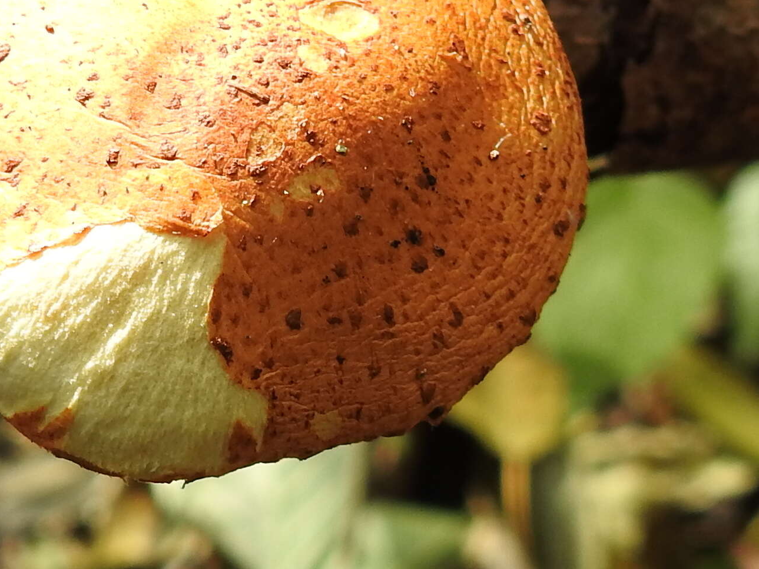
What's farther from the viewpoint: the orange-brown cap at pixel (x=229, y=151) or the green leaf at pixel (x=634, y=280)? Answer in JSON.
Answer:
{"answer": "green leaf"}
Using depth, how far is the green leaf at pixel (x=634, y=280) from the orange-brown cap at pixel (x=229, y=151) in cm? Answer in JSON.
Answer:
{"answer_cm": 8.2}
